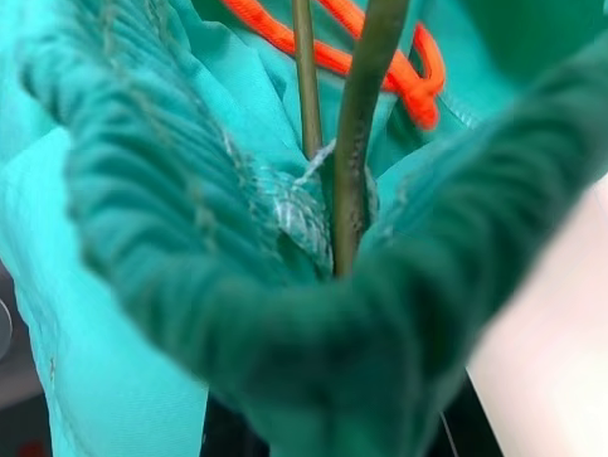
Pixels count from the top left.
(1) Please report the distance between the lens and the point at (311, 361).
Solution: about 2.5 in
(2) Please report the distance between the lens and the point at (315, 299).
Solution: about 2.7 in
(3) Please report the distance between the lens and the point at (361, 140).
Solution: about 3.2 in
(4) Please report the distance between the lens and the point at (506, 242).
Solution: about 2.9 in
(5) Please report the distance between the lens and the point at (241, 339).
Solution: about 2.6 in
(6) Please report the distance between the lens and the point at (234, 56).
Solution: about 4.6 in
